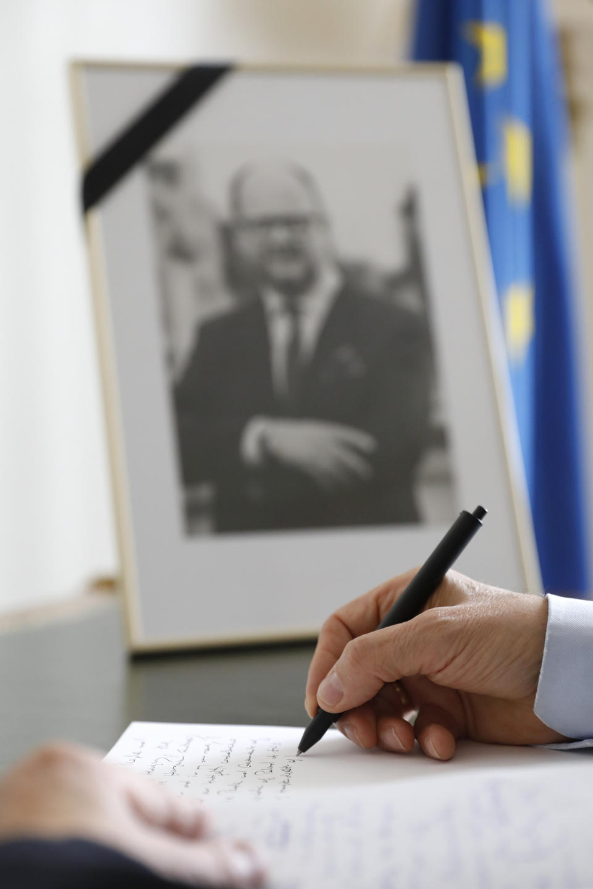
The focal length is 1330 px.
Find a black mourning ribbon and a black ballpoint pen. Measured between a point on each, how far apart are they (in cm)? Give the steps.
Black mourning ribbon: at (147, 131), depth ≈ 88.1 cm
Black ballpoint pen: at (411, 600), depth ≈ 61.2 cm
Offset in the image plane ≈ 31.7 cm
Depth offset = 88.1 - 61.2 = 26.9 cm
Distance = √(offset in the image plane² + depth offset²) = √(31.7² + 26.9²) = 41.6 cm
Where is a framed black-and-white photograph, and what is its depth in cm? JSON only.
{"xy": [291, 339], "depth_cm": 86.4}
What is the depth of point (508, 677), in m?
0.598
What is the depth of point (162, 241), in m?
0.864
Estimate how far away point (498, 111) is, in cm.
110.6
